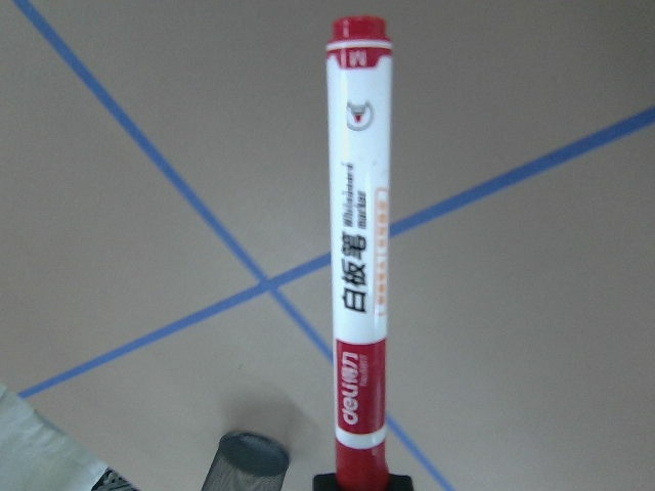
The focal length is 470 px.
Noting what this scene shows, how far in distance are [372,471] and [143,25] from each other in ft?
0.929

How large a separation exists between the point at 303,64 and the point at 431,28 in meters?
0.076

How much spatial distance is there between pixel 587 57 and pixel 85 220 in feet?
1.201

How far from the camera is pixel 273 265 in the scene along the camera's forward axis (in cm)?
36.8

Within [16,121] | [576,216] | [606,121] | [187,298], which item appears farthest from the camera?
[187,298]

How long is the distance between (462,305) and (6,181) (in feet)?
1.207

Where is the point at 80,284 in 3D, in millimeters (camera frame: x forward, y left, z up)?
(421, 219, -33)

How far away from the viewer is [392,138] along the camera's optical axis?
0.298 metres

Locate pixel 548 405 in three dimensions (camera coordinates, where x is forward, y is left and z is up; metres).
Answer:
(0.390, -0.181, -0.130)

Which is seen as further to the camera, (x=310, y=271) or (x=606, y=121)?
(x=310, y=271)

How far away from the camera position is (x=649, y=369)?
1.157 feet

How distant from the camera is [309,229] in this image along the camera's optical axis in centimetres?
34.4

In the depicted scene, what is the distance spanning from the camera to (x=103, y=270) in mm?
406

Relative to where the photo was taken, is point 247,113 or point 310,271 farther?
point 310,271

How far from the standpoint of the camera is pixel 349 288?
11.5 cm

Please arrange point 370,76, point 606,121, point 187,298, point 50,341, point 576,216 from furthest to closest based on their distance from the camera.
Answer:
point 50,341 > point 187,298 > point 576,216 > point 606,121 > point 370,76

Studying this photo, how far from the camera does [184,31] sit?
287 millimetres

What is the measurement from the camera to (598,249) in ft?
1.018

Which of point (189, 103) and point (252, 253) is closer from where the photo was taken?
point (189, 103)

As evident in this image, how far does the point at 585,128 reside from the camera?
0.273 meters

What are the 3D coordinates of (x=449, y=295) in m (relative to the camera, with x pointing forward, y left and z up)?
(0.351, -0.090, -0.035)

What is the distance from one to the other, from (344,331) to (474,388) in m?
0.316

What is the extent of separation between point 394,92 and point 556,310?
194 millimetres
